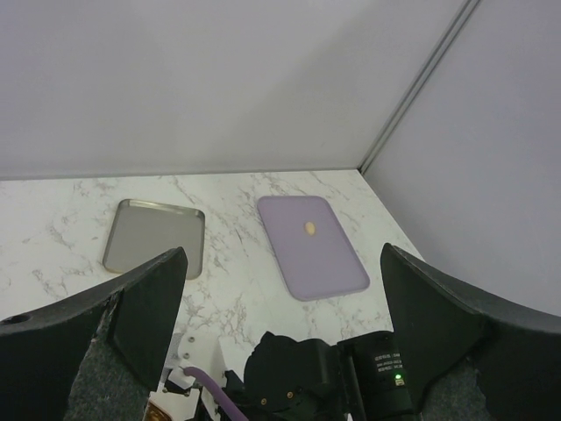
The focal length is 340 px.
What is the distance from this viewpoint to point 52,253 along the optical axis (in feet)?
2.04

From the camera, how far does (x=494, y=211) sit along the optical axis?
33.67 inches

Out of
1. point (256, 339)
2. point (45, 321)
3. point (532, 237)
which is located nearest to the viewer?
point (45, 321)

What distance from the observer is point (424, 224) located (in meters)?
1.03

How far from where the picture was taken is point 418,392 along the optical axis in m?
0.11

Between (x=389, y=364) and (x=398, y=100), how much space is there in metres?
0.91

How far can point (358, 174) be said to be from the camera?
1160 millimetres

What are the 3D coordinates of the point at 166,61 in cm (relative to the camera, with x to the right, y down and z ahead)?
(-23.0, -29.2, 66.2)

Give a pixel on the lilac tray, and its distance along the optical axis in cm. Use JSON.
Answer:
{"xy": [316, 258], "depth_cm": 83.5}

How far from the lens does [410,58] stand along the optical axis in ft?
3.03

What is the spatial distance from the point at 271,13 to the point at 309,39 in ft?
0.38

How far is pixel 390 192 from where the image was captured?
1129 millimetres

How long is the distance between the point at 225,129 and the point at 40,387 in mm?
825

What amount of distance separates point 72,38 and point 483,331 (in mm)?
711

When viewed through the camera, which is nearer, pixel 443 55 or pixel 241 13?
pixel 241 13

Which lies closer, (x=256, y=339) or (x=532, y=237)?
(x=256, y=339)

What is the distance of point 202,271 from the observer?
70.6 centimetres

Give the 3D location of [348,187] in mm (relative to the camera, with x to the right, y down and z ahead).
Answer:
(200, -79, 1092)
